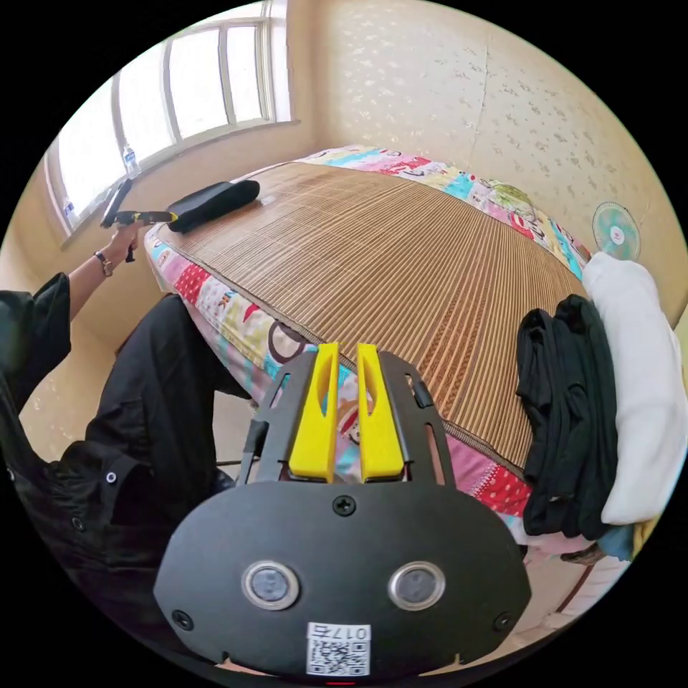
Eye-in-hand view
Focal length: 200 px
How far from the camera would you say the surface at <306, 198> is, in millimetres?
570 millimetres
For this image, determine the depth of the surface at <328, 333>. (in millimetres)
301 millimetres
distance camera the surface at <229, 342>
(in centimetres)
33.0 centimetres
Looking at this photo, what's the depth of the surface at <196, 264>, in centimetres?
40.1 centimetres
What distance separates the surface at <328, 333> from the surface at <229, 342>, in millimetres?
187 millimetres
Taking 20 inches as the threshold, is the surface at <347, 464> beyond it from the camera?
No
